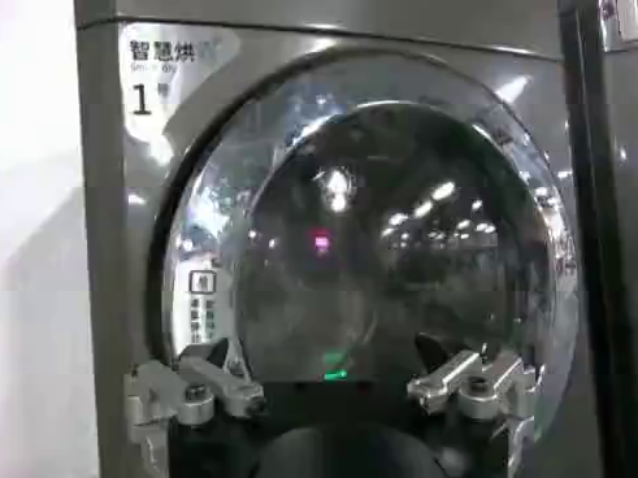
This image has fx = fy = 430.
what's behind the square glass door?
The door is round, not square, and its dark, reflective glass doesn't clearly show what's behind it.

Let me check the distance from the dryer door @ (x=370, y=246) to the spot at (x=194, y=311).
roughly 25.3 cm

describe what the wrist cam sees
The camera faces the front of a grey machine with a large round door that has a shiny rim and dark glass reflecting rows of lights. A label with Chinese text is at the upper left, and a pale wall is visible on the left. The gripper's metal jaws are in the foreground at the bottom.

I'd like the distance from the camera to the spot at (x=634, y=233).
roughly 62.7 cm

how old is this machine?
Can't tell from the photo.

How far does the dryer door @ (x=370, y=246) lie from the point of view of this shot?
roughly 57.0 cm

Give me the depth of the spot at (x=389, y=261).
roughly 57.8 cm

